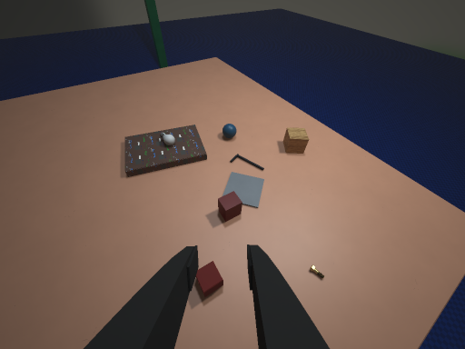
To line the tool tip up with the block seen at <295, 140>, do you move up or down in the image?
Up.

how far left right up down to get on the cube seen at <209, 278>
Report lengths in mm.
Left 31 mm; down 128 mm.

How far does the hand have to reach forward to get level with the cube seen at <209, 278>? Report lengths in mm.
153 mm.

How much should the claw move across and up or down to aim at the bulb seen at <167, 138>? Report lengths in mm.
Left 159 mm; up 83 mm.

left/right + up/down from the tool axis to the hex key seen at <247, 161>
Report lengths in mm.
Right 38 mm; up 27 mm.

You're trying to reach the tile seen at <245, 188>. Move left or right?
Right.

How far do I shift left or right to line up with the bolt seen at <316, 271>? Report lengths in mm.
Right 143 mm.

To line the hand up with the book seen at <160, 154>, how far left or right, and how far up or down? Report lengths in mm.
Left 176 mm; up 46 mm.

